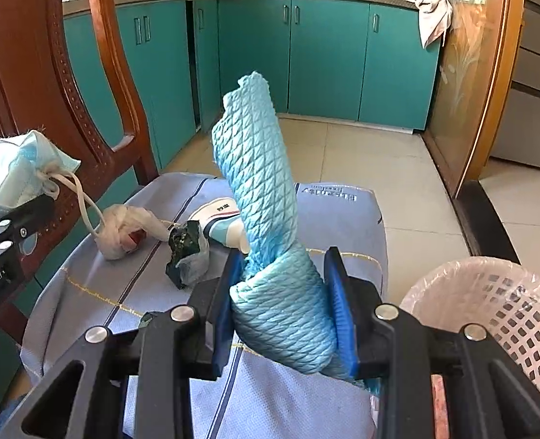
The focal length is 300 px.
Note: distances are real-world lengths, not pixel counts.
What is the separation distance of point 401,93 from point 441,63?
299 millimetres

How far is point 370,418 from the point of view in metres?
0.22

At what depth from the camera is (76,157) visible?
0.34 metres

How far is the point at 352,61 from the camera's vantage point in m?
1.39

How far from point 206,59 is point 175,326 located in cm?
154.7

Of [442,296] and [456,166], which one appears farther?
[456,166]

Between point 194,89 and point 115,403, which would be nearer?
point 115,403

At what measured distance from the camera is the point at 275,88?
1581mm

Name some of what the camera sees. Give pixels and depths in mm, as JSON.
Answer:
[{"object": "lined basket", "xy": [509, 333], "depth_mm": 296}, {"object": "small white-and-teal tube", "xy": [218, 226], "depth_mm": 367}]

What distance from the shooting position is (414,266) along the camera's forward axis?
0.90m

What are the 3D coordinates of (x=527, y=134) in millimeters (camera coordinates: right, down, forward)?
(1491, -435, 1204)

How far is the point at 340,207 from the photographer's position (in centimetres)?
44.4

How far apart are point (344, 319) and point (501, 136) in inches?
71.31

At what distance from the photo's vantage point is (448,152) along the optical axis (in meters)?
1.21

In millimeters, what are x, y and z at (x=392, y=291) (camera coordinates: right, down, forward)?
(362, 226, 832)

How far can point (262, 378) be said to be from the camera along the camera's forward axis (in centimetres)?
25.8

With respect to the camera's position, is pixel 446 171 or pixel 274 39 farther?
pixel 274 39

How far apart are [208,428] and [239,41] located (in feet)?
5.50
